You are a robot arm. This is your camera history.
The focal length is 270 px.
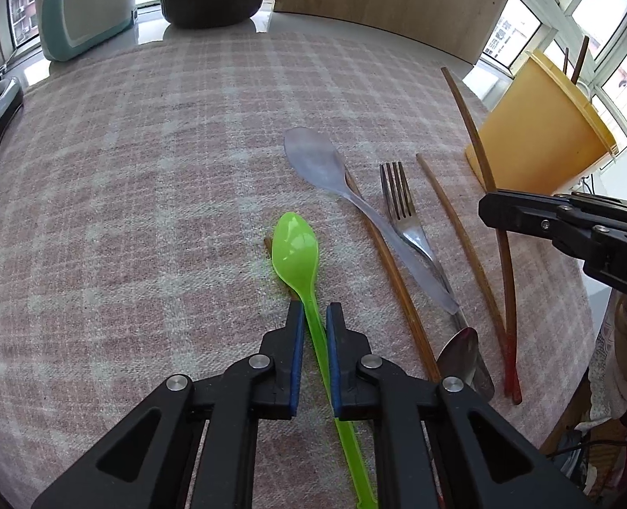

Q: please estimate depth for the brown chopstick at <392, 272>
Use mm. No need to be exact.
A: It's roughly 149mm from the lens.
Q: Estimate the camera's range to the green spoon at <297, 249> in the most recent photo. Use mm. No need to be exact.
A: Estimated at 131mm.
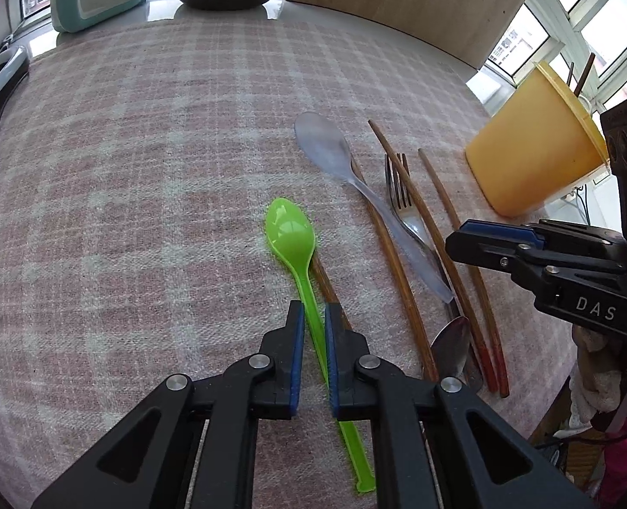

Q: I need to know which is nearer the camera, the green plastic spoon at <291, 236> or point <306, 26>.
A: Closer: the green plastic spoon at <291, 236>
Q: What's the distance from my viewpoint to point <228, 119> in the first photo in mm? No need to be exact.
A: About 170mm from the camera.
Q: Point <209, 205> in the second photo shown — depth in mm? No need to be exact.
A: Point <209, 205> in the second photo shown sits about 134mm away.
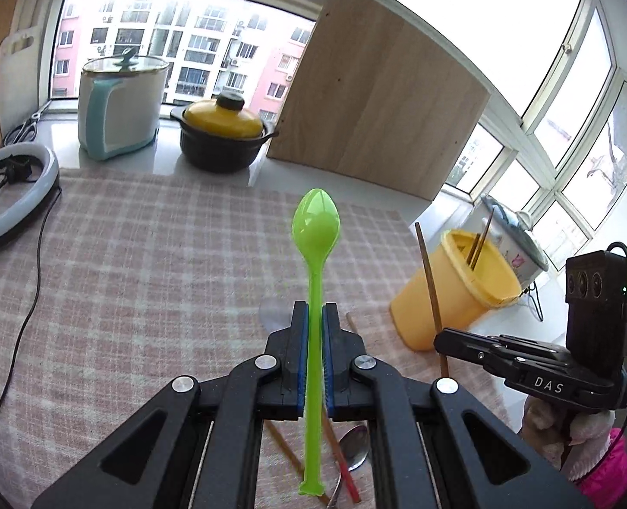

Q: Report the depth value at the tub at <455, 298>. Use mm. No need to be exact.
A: Estimated at 259mm.
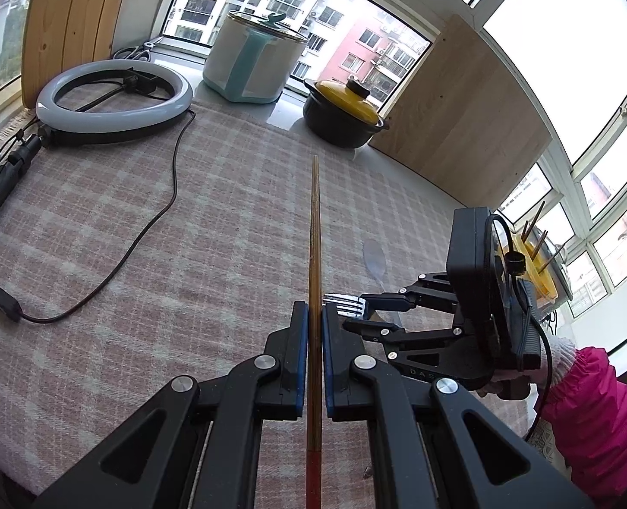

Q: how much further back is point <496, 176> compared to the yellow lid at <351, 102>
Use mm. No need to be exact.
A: Roughly 240mm.
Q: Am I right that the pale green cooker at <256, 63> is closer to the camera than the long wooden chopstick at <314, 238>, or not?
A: no
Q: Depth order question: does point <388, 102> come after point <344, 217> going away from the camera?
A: yes
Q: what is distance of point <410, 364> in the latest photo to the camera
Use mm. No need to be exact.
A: It's 151mm away.
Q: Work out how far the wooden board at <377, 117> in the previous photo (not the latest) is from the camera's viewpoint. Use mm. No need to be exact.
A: About 529mm from the camera.
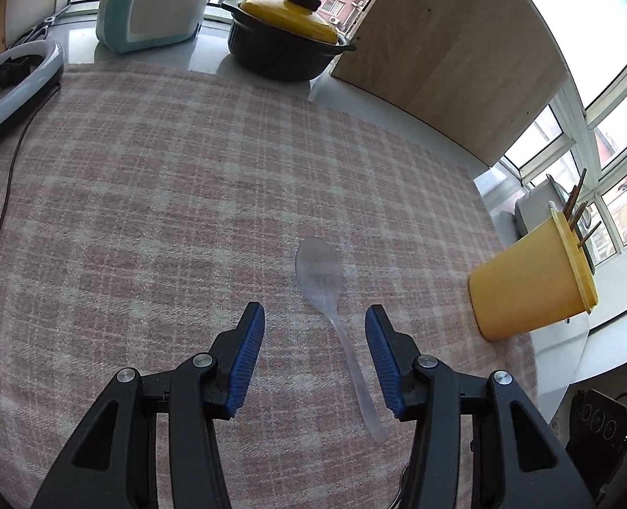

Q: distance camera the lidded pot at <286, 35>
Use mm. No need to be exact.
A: It's 222mm away.
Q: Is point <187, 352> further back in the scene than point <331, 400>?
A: no
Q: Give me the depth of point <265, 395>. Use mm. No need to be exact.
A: It's roughly 138mm from the lens.
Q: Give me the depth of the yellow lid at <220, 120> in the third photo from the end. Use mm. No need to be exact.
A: It's roughly 359mm from the lens.
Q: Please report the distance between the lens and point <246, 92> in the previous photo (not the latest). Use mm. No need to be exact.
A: The depth is 376mm.
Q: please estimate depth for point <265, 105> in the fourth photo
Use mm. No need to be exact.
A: 447mm.
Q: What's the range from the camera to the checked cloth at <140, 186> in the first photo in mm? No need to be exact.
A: I'd estimate 134mm.
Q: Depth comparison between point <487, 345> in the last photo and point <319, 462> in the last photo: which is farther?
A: Probably point <487, 345> in the last photo.
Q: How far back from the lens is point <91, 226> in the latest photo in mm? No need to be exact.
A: It's roughly 126mm from the lens.
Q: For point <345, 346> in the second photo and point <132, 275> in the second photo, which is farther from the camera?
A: Point <132, 275> in the second photo is more distant.
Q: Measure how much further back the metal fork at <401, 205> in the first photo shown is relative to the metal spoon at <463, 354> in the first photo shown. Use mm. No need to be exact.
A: By about 40mm.
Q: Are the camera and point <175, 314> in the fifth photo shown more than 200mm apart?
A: no
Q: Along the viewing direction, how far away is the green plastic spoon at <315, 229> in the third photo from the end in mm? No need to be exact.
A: Roughly 135mm from the viewpoint.
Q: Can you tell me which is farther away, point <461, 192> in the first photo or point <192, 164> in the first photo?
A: It's point <461, 192> in the first photo.
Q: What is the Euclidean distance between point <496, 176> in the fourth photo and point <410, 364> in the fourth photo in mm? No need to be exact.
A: Approximately 785mm.
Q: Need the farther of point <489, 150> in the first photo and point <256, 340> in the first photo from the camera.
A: Looks like point <489, 150> in the first photo.
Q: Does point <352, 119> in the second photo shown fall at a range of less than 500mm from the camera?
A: yes
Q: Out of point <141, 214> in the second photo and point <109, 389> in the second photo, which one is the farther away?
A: Point <141, 214> in the second photo is further away.
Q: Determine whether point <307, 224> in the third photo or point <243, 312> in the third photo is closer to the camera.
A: Should be point <307, 224> in the third photo.
